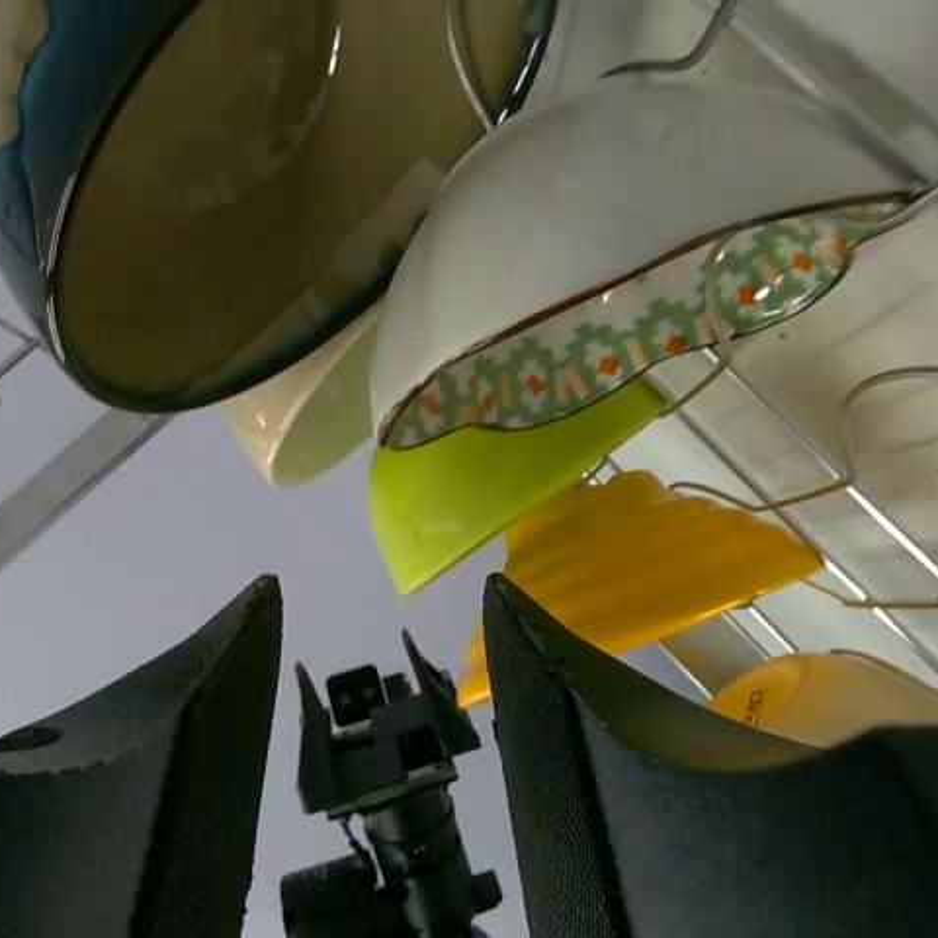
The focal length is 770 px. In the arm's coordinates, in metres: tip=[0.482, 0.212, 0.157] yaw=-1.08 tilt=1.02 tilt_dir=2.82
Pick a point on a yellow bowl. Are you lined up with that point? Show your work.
Yellow bowl: at (448, 493)
Spot straight below the gripper: (783, 234)
Error right in the image ≈ -0.003 m
Error up in the image ≈ -0.072 m
Image right, in the arm's axes = (cos(yaw), sin(yaw)) = (cos(-1.08), sin(-1.08)) = (0.471, -0.882)
Image up, in the arm's axes = (-sin(yaw), cos(yaw)) = (0.882, 0.471)
Move = error right × image right + error up × image up = -0.003 × (0.471, -0.882) + (-0.072) × (0.882, 0.471) = (-0.065, -0.031) m
Goal = tip + move = (0.482, 0.212) + (-0.065, -0.031) = (0.417, 0.181) m
Distance to move = √((-0.065)² + (-0.031)²) = 0.072 m
Lined up (within 0.02 m)? 0.072 ≥ 0.02, so no
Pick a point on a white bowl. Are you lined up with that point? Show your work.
White bowl: at (604, 184)
Spot straight below the gripper: (783, 234)
Error right in the image ≈ -0.025 m
Error up in the image ≈ 0.035 m
Image right, in the arm's axes = (cos(yaw), sin(yaw)) = (cos(-1.08), sin(-1.08)) = (0.471, -0.882)
Image up, in the arm's axes = (-sin(yaw), cos(yaw)) = (0.882, 0.471)
Move = error right × image right + error up × image up = -0.025 × (0.471, -0.882) + 0.035 × (0.882, 0.471) = (0.019, 0.039) m
Goal = tip + move = (0.482, 0.212) + (0.019, 0.039) = (0.501, 0.251) m
Distance to move = √(0.019² + 0.039²) = 0.043 m
Lined up (within 0.02 m)? 0.043 ≥ 0.02, so no
